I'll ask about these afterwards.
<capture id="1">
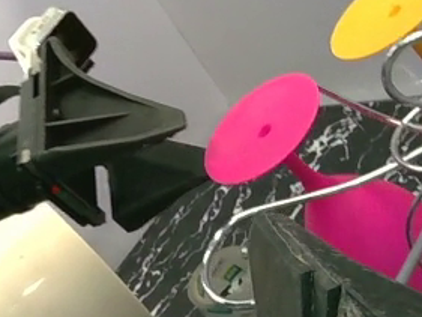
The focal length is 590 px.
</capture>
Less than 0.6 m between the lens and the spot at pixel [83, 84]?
yep
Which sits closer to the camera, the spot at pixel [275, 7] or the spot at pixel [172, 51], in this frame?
spot at pixel [275, 7]
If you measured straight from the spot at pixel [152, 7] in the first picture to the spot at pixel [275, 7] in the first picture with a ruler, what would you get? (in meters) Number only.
0.231
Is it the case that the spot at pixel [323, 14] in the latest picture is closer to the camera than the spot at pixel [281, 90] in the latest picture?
nope
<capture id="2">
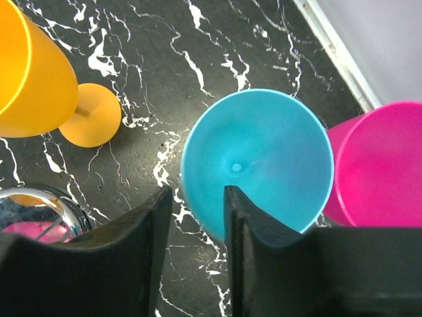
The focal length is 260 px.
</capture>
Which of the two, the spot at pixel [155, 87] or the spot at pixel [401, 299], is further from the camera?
spot at pixel [155, 87]
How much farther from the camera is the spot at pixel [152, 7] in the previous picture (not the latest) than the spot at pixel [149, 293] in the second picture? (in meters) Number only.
0.937
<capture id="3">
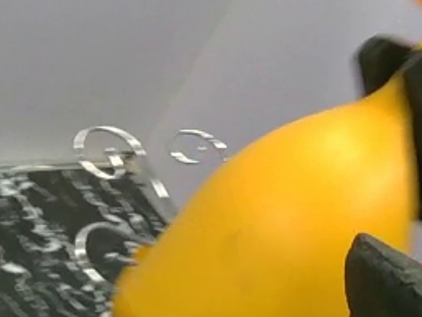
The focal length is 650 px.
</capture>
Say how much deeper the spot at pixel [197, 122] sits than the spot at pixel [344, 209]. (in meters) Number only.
0.892
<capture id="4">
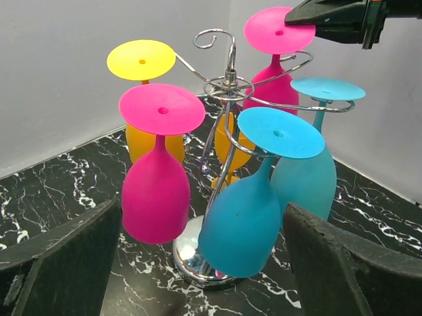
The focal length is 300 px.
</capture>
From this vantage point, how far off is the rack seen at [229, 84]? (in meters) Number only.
0.326
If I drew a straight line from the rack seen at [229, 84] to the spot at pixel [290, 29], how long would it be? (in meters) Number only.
0.090
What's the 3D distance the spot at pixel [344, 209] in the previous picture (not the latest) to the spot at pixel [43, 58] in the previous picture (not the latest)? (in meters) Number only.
0.751
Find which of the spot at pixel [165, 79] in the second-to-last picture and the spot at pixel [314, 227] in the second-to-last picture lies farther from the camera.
spot at pixel [165, 79] in the second-to-last picture
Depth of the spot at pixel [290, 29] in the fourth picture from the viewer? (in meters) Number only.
0.333
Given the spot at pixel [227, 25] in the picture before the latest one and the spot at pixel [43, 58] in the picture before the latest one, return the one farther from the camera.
spot at pixel [227, 25] in the picture before the latest one
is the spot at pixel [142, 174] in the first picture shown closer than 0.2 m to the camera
nope
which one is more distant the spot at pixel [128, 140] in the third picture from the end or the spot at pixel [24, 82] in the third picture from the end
spot at pixel [128, 140] in the third picture from the end
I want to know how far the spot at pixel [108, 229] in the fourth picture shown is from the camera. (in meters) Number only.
0.130
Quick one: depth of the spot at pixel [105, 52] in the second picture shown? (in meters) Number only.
0.301
